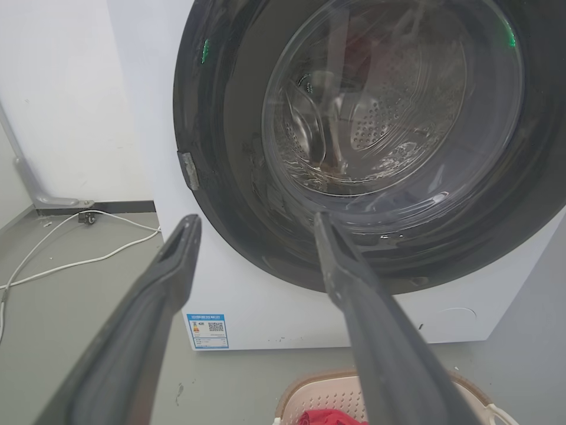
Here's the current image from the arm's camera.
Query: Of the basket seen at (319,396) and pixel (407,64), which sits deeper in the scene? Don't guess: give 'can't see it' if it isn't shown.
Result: basket seen at (319,396)
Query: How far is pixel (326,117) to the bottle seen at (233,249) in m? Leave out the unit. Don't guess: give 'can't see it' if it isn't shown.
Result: can't see it
